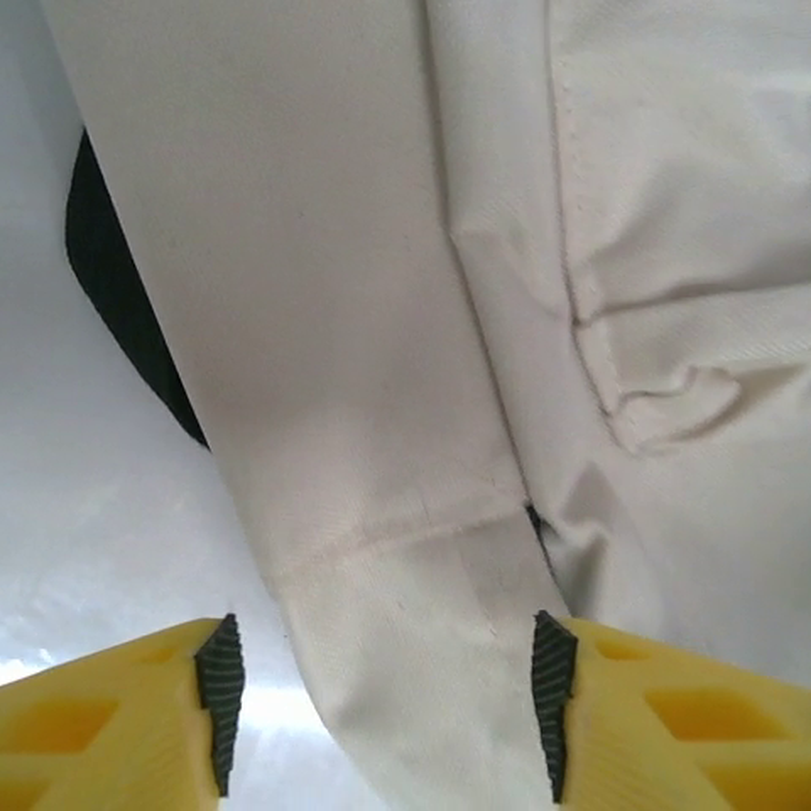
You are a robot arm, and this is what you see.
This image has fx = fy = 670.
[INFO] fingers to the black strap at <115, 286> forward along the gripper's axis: 2.3 in
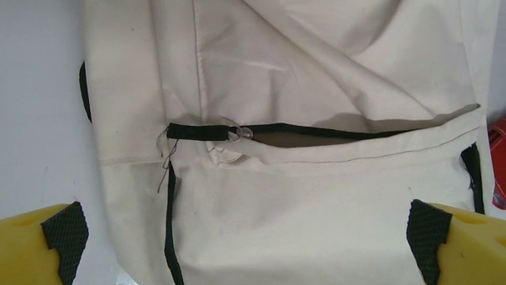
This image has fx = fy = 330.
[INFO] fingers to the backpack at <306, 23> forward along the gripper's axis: 6.6 in
